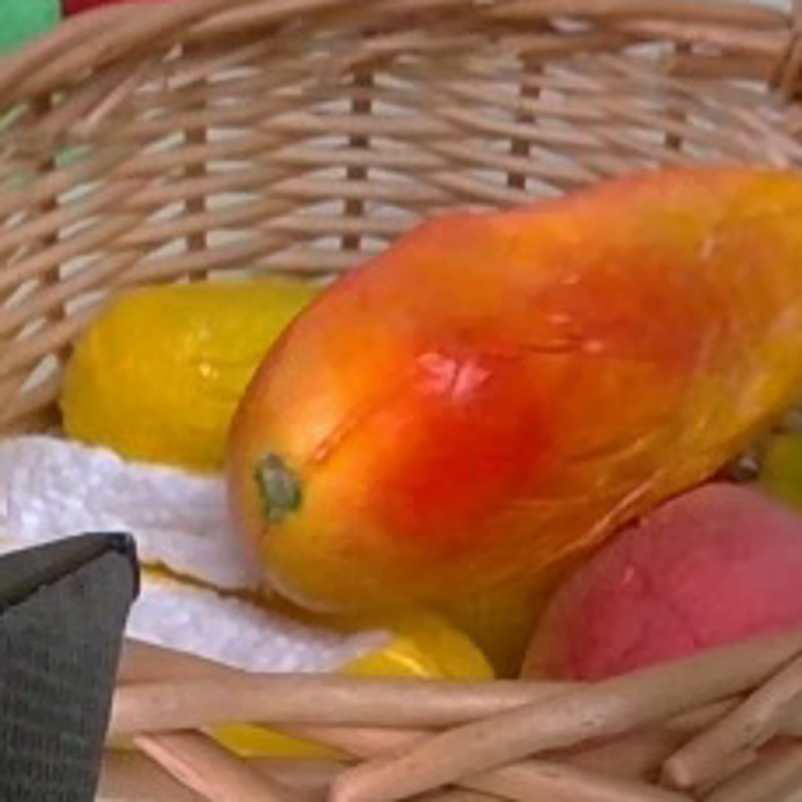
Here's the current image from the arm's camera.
the red-orange-yellow mango size along longest axis: 10 cm
width of the red-orange-yellow mango in scene: 5 cm
the red-orange-yellow mango ↔ the lemon distance: 10 cm
